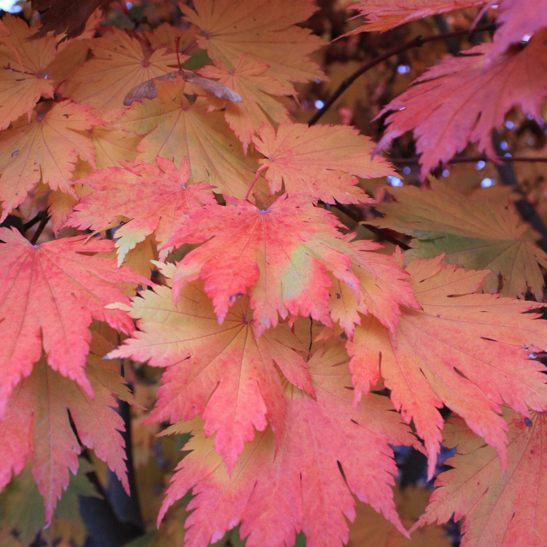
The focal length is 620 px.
Distance, the red maple leaf at (274, 259) to the spot at pixel (177, 370)? -> 55mm.
What is the depth value of the red maple leaf at (274, 259)? -> 236mm.
Give me the direct distance from the dried seed pod at (186, 75) to the thin twig at (387, 56). -> 100mm.
Give me the range from the camera to the dried seed pod at (186, 75). -> 283mm.
What is the direct line distance between the spot at pixel (460, 70) and the maple leaf at (215, 365)? -> 141mm.
So how far away from us is the maple leaf at (215, 365) in this picture? -> 236mm.
Measure the spot at pixel (247, 316) to the spot at pixel (129, 309), straight line. -> 48mm.
So how far away from us is the thin twig at (387, 56) in this picture? -> 305mm.
